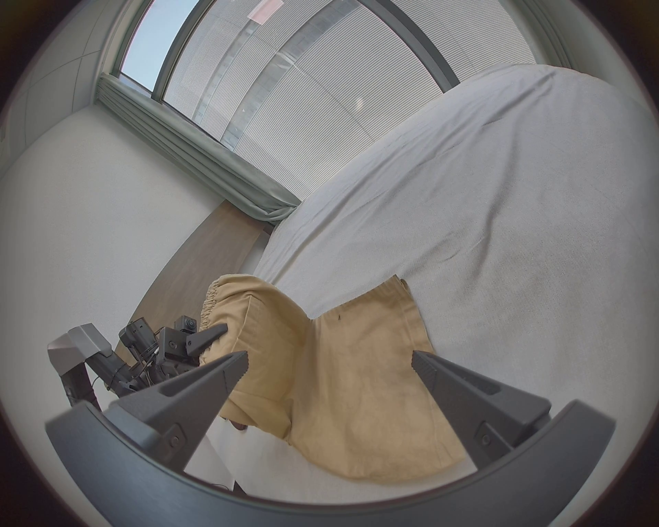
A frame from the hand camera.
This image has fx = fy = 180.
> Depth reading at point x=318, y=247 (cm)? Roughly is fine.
Approx. 58 cm.
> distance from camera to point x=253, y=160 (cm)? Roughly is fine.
Approx. 120 cm.
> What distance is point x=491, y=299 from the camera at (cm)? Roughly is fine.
Approx. 15 cm.
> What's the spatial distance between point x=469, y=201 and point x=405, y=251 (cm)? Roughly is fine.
Approx. 14 cm.
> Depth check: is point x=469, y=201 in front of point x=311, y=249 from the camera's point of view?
Yes.
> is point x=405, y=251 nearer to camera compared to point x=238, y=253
Yes.
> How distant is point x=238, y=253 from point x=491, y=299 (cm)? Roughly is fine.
Approx. 129 cm.
